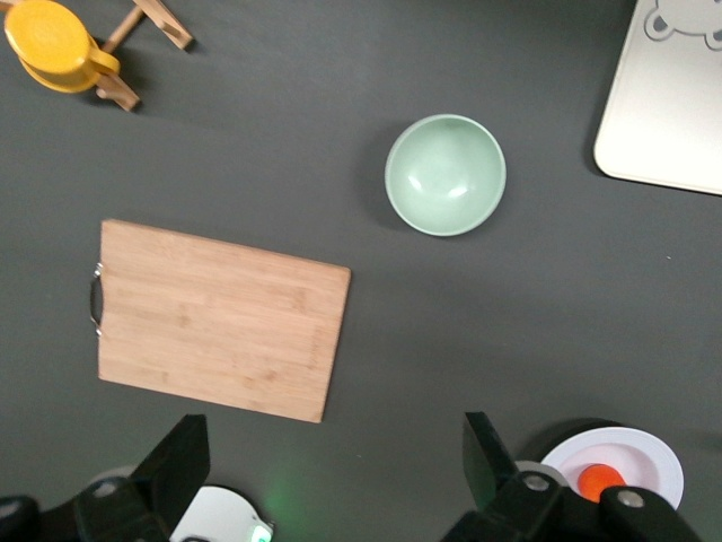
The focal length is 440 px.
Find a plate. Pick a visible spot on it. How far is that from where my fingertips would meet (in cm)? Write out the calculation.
Where the fingertips would meet: at (336, 441), depth ≈ 16.4 cm
Plate: at (643, 457), depth ≈ 62.9 cm
Ahead = object depth - fingertip depth = 62.9 - 16.4 = 46.5 cm
Right of the fingertips ≈ 41.6 cm
Down from the fingertips ≈ 20.2 cm
Straight-line distance = √(ahead² + right² + down²) = √(46.5² + 41.6² + 20.2²) = 65.6 cm
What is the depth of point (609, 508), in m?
0.095
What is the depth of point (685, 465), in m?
0.653
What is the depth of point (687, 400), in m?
0.623
